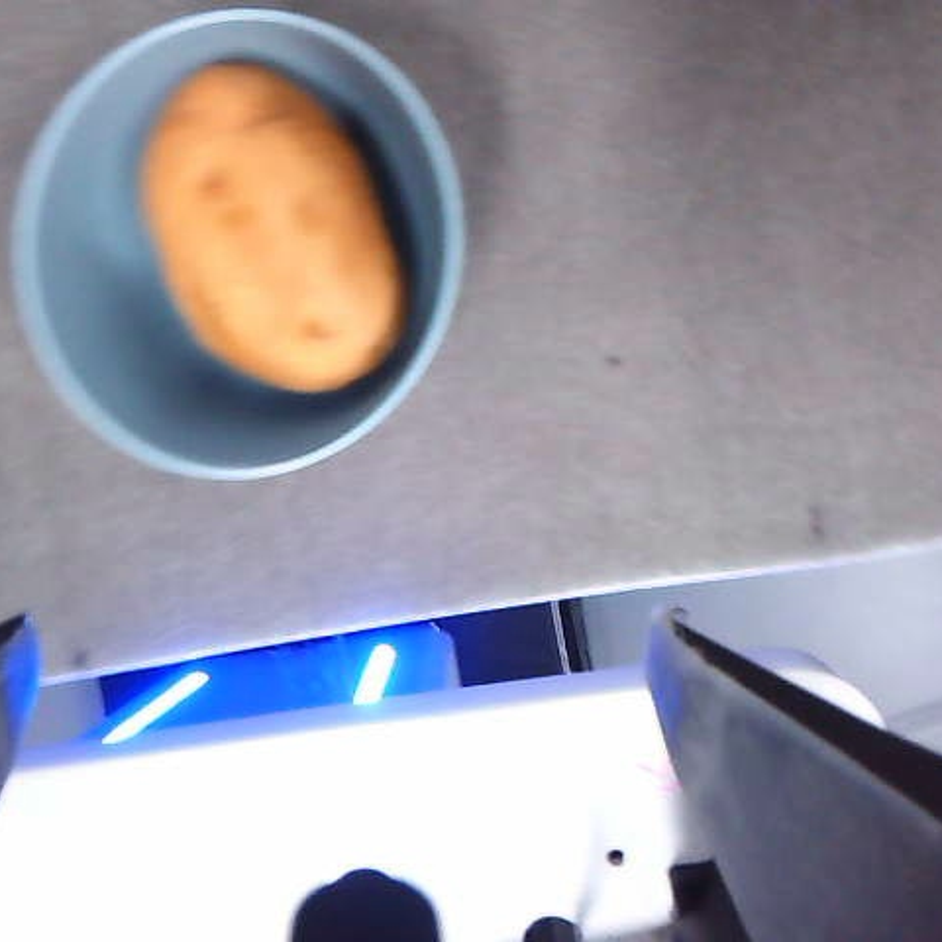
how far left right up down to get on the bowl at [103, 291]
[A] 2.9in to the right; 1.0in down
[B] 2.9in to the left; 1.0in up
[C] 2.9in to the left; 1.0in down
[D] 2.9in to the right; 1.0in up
B

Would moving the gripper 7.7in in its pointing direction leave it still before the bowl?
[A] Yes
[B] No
B

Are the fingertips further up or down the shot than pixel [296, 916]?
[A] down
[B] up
B

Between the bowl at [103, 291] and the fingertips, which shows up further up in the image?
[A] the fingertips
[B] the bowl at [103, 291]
B

